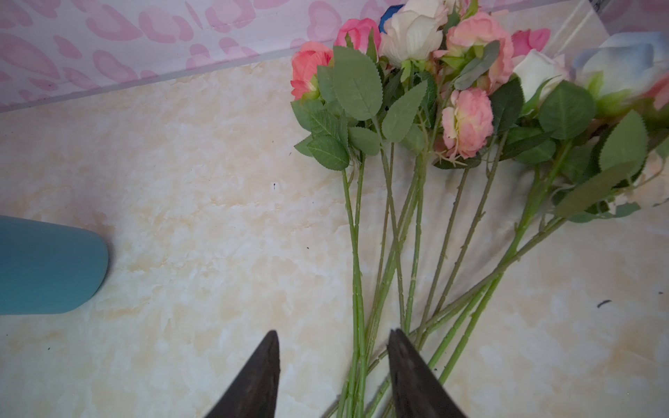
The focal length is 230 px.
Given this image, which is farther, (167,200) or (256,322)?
(167,200)

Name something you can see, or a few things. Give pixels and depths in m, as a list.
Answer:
- flowers (416, 108): 0.230 m

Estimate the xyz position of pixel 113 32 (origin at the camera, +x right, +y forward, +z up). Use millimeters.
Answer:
(-341, 365, 259)

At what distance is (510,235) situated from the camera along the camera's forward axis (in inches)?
10.10

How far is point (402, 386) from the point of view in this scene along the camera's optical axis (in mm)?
76

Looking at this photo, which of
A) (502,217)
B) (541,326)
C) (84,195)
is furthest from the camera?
(84,195)

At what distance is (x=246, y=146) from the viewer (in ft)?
1.11

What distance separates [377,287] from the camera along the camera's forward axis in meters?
0.25

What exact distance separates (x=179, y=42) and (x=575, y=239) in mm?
600

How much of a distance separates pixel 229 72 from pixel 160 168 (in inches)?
7.12

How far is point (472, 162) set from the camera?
0.842 ft

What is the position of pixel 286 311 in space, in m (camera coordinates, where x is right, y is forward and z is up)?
(-0.051, 0.265, -0.107)

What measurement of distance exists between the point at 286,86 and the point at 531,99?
1.015 ft

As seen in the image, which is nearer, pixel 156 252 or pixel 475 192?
pixel 475 192

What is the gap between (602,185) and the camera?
0.18m

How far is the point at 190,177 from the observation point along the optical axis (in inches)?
13.25

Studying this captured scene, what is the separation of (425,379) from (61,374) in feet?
1.42

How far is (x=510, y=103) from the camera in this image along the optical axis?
242 mm
